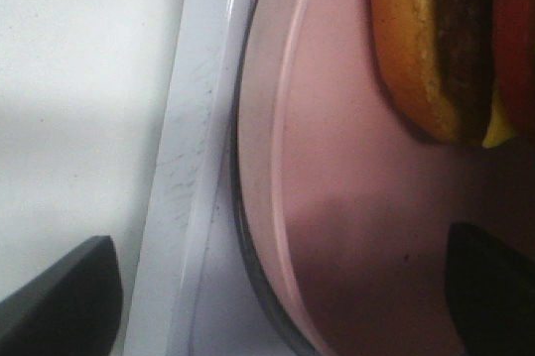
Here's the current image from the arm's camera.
**What is the Euclidean distance from the gripper fingertips to the pink plate at pixel 353,214 (m)?**
0.08 meters

**What two moves in the plane at right angles to the fingers would put the TCP in line with the burger at pixel 473,26 (m)?**
0.06 meters to the right; 0.05 meters up

**0.02 meters forward along the gripper axis — would that still leave it short of the burger at pixel 473,26? Reply YES or NO.**
YES

